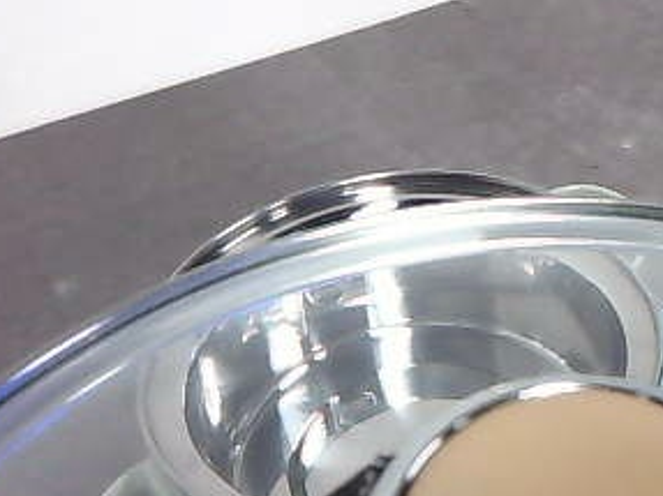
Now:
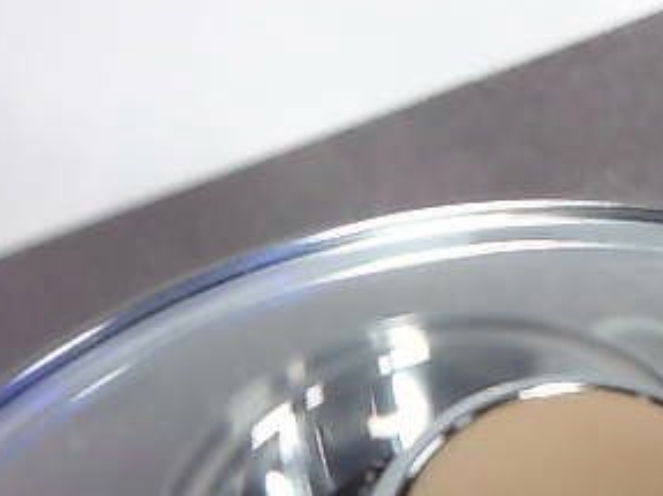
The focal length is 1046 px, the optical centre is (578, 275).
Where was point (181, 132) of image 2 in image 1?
[171, 32]
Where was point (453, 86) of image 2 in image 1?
[435, 4]
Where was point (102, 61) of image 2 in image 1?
out of view
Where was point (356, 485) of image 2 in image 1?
on the gripper
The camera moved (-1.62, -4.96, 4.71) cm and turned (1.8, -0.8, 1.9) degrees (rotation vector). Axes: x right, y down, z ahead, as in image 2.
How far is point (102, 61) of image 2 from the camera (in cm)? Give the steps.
Match in image 1: out of view, so can't triangulate
Depth ≈ 75.3 cm
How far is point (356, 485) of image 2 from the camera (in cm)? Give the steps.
Match in image 1: it moves with the camera, so can't triangulate
Depth ≈ 11.9 cm
